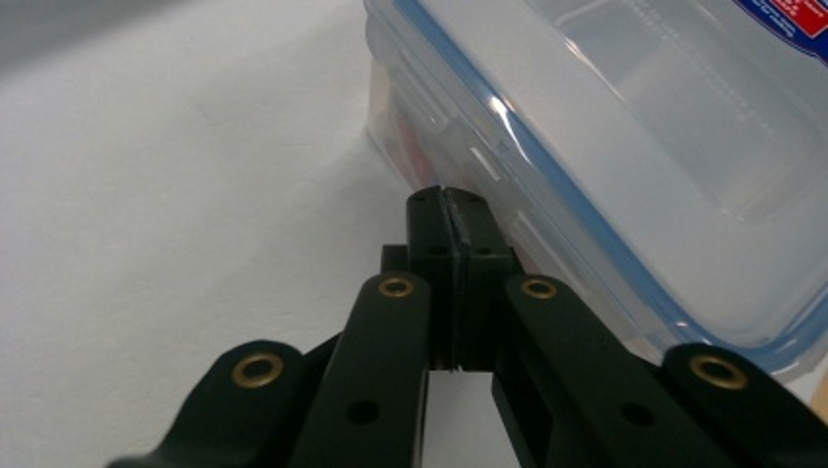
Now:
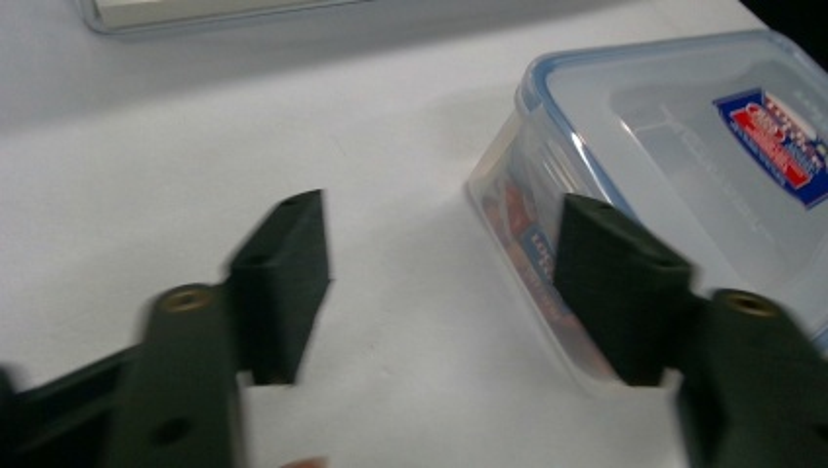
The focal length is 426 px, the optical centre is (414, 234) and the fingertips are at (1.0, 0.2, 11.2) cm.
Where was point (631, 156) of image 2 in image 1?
[554, 62]
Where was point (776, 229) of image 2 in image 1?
[781, 111]
